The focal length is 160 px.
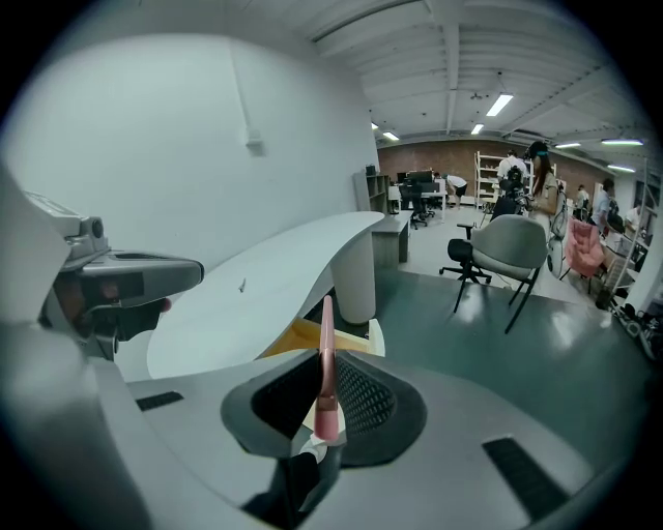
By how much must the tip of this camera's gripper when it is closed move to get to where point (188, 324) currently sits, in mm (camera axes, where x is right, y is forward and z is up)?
(-370, 218, -90)

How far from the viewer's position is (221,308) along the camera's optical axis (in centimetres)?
36.0

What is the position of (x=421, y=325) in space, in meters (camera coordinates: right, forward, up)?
(0.655, 0.992, -0.386)

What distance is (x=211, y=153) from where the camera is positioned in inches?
20.84

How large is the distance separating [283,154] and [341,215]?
54.5 centimetres

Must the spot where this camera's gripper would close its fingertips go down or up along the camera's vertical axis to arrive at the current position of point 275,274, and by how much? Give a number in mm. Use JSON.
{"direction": "up", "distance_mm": 42}

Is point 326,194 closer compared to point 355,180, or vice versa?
point 326,194

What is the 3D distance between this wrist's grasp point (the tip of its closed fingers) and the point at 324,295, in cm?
125.4

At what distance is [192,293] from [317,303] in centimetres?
93.4

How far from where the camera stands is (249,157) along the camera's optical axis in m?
0.677

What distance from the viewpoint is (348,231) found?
2.205ft

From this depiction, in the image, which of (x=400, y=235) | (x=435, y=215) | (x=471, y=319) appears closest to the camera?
(x=471, y=319)

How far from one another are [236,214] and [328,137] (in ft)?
3.458

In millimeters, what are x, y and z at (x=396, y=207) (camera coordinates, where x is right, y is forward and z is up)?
(999, 2133, 948)

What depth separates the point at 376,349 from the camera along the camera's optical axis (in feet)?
0.855

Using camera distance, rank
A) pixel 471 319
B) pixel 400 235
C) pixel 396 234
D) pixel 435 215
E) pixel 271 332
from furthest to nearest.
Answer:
pixel 435 215
pixel 400 235
pixel 396 234
pixel 471 319
pixel 271 332

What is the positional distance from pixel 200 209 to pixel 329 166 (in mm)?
1042

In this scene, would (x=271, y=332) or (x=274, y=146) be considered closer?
(x=271, y=332)

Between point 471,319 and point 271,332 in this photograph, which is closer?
point 271,332

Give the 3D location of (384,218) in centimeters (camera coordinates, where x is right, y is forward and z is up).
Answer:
(70.3, 185.8, 65.9)

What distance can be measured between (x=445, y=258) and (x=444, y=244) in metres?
0.512

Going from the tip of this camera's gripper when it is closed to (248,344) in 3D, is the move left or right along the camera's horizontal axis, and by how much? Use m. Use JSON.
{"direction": "left", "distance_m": 0.138}

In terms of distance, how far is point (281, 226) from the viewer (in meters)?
0.933

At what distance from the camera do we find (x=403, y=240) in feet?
6.629

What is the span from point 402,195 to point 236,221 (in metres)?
3.397

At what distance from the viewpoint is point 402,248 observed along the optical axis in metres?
2.094

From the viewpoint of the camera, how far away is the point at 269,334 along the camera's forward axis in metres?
0.263
